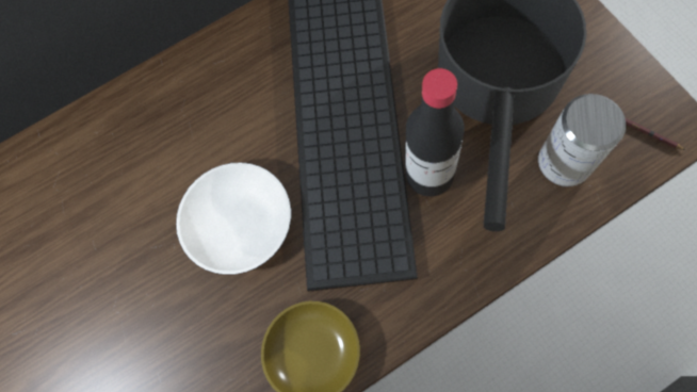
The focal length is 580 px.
Prompt: Is the surface at [268, 229] nearer than 600 mm to the camera or not? Return a boolean.
Response: false

Prompt: How much farther from the camera is the surface at [655, 195] than the pot located at [512, 51] (mm)?
Response: Around 615 mm deeper.

Prompt: the depth at the bowl located at [233, 218] (mm)?
Response: Approximately 722 mm.

Prompt: How far is the bowl located at [233, 218] to the can located at [581, 139] (mm)?
Response: Straight line: 416 mm.

